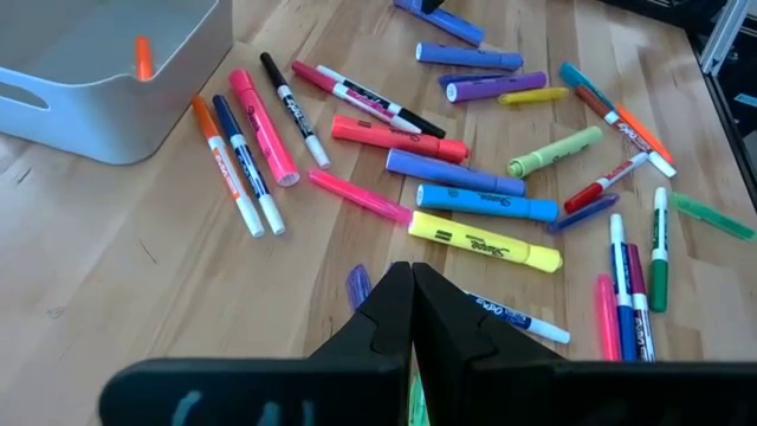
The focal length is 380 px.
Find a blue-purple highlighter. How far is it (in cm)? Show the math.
Location: (406, 163)
Edge pixels: (387, 158), (524, 192)
Apparent size = sqrt((524 - 387)^2 + (192 - 158)^2) = 141 px
True size ≈ 12.0 cm
Depth = focal length * true size / apparent size = 380 * 12.0 / 141 = 32.3 cm
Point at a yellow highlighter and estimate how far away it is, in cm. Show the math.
Location: (432, 228)
Edge pixels: (412, 222), (561, 264)
Apparent size = sqrt((561 - 412)^2 + (264 - 222)^2) = 155 px
True size ≈ 11.9 cm
Depth = focal length * true size / apparent size = 380 * 11.9 / 155 = 29.2 cm
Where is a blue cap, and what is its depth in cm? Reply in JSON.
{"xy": [230, 124], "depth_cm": 30.4}
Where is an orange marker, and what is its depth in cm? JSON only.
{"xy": [143, 57], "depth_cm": 32.2}
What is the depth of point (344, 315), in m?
0.25
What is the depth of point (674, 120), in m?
0.45
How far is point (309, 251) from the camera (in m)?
0.27
